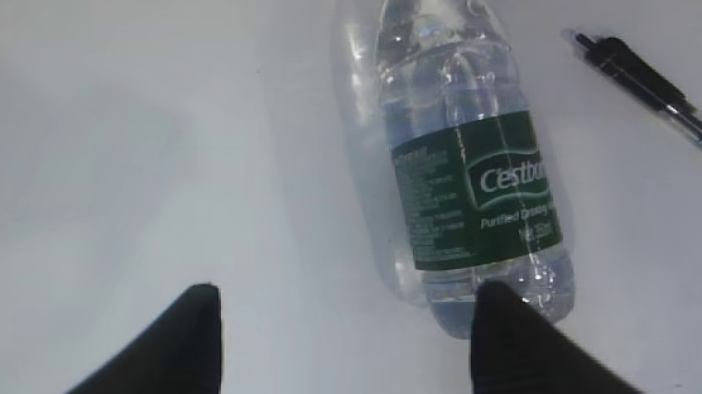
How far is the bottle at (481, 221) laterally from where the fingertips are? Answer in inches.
From here, 2.0 inches right.
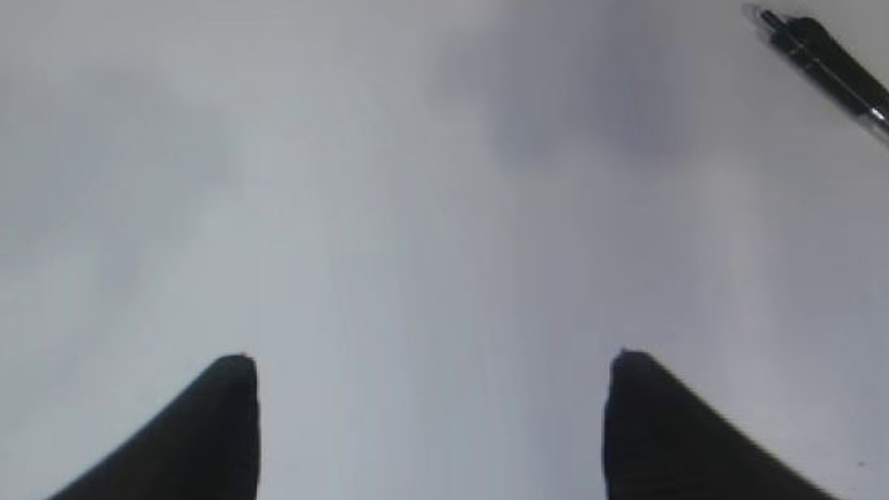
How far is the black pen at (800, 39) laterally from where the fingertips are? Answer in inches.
From here, 5.3 inches right.
